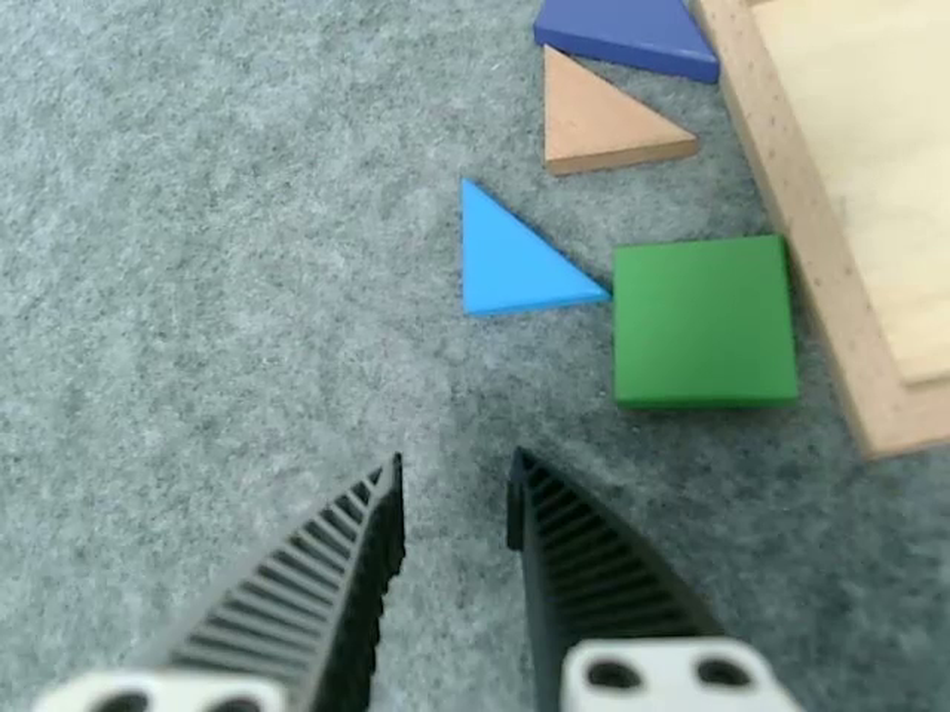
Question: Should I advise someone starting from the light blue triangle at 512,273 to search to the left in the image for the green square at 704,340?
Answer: no

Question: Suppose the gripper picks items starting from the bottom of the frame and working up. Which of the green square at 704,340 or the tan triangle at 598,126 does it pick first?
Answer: the green square

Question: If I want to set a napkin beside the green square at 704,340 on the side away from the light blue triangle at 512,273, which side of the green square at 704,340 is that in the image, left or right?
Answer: right

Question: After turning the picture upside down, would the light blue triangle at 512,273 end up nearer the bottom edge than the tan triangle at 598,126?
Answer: no

